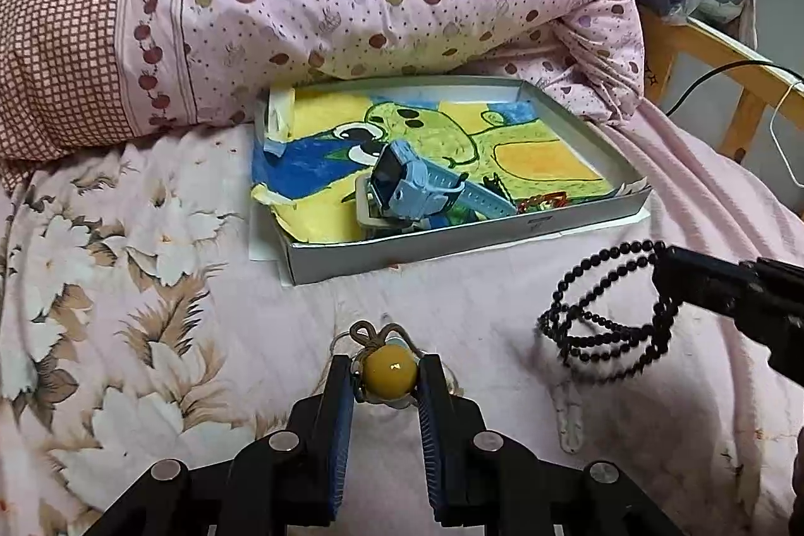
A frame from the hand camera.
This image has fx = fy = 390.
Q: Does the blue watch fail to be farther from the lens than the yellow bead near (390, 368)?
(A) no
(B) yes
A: A
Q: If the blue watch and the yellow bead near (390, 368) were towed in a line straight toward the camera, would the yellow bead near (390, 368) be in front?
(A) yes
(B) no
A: A
